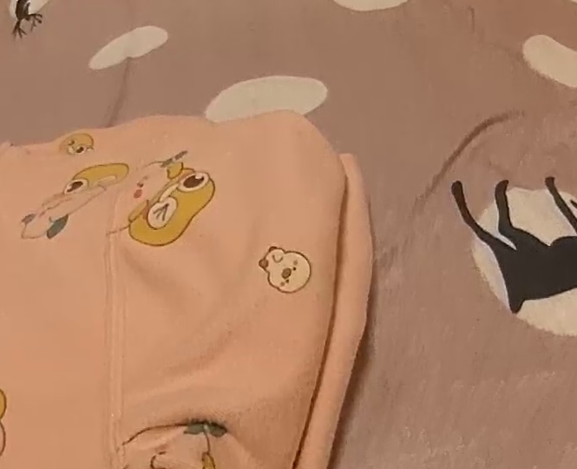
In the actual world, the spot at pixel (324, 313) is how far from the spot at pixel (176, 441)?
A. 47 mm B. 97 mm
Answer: A
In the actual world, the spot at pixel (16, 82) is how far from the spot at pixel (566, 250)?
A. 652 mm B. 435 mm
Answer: B
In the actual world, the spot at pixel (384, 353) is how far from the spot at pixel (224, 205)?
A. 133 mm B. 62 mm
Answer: B
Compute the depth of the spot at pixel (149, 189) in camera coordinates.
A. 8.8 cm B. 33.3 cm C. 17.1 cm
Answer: C
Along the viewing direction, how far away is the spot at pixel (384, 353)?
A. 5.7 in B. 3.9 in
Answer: A
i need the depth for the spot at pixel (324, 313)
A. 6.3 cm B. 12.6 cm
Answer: B
